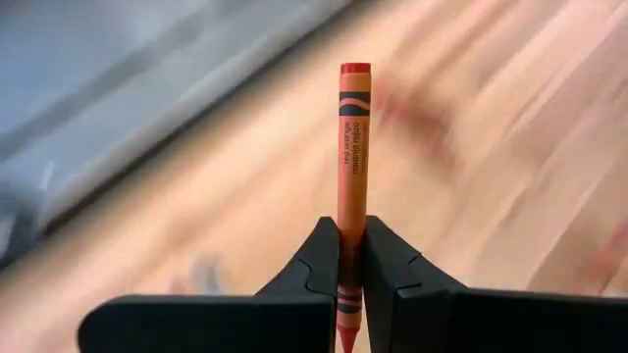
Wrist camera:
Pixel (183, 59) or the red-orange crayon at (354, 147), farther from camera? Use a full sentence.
Given pixel (183, 59) and the red-orange crayon at (354, 147), the farther one from the lens is pixel (183, 59).

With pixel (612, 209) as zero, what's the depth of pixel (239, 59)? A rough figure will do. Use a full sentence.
Seen from the camera, pixel (239, 59) lies further off than pixel (612, 209) by about 8cm.

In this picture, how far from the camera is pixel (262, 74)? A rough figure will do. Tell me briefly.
The depth of pixel (262, 74) is 36cm.

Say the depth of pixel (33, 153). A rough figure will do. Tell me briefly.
In this image, the depth of pixel (33, 153) is roughly 33cm.

